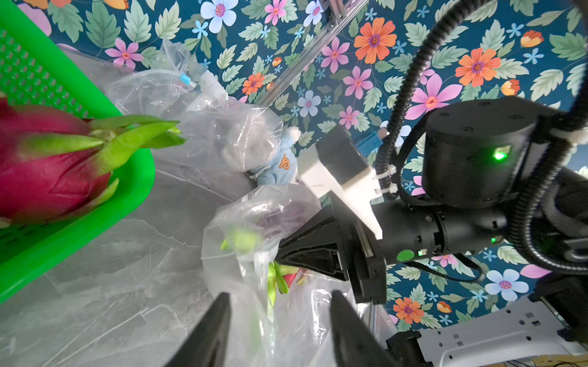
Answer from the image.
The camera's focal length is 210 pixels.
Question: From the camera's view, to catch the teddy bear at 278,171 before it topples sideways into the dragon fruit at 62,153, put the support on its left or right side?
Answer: Left.

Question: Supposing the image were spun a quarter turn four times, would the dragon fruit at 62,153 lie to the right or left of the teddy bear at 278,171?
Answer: Left.

